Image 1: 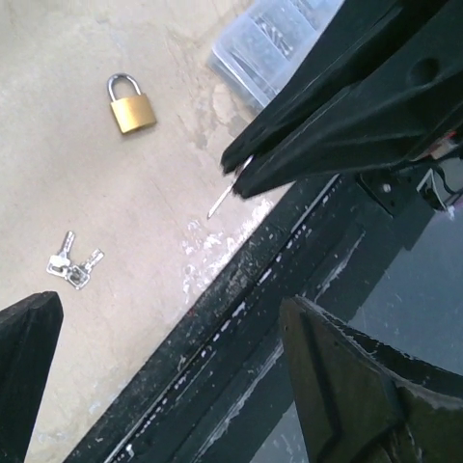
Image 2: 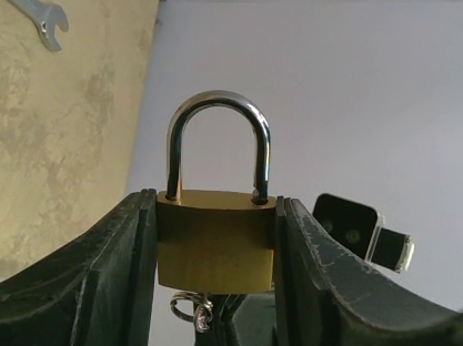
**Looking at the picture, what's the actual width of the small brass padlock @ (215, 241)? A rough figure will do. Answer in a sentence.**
The breadth of the small brass padlock @ (215, 241) is about 3 centimeters.

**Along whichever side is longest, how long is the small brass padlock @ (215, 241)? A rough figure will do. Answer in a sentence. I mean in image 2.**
In the real world, the longest dimension of the small brass padlock @ (215, 241) is about 6 centimeters.

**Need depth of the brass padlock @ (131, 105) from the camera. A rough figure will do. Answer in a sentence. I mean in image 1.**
The brass padlock @ (131, 105) has a depth from the camera of 40 centimeters.

